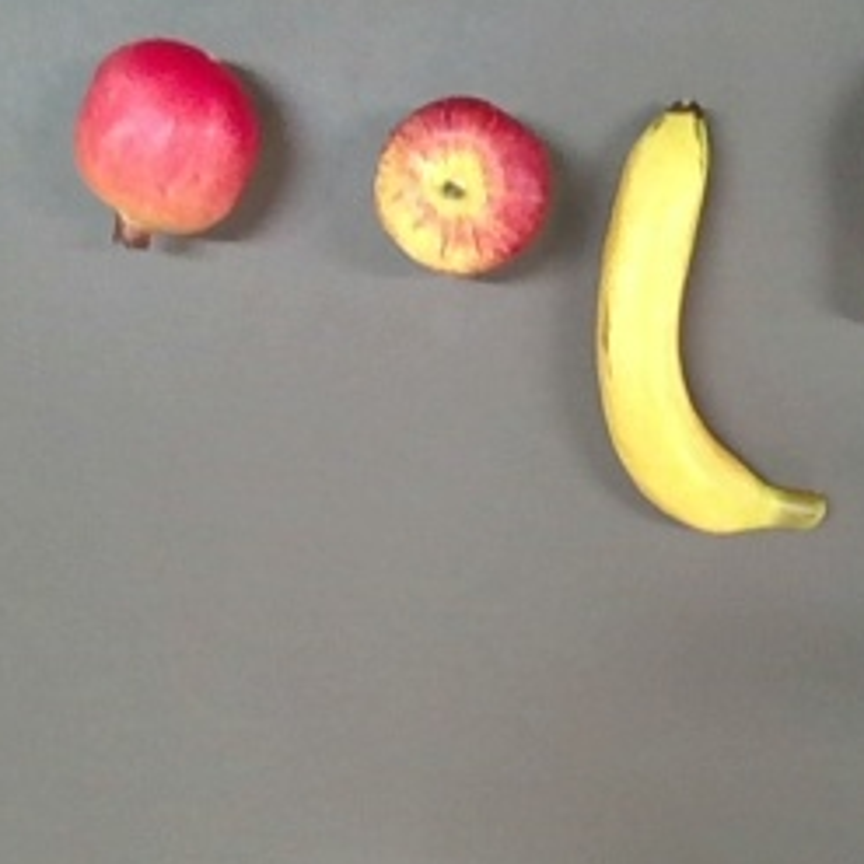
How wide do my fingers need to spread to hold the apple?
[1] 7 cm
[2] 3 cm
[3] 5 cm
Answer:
[1]
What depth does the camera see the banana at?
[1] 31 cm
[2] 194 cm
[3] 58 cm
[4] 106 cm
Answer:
[3]
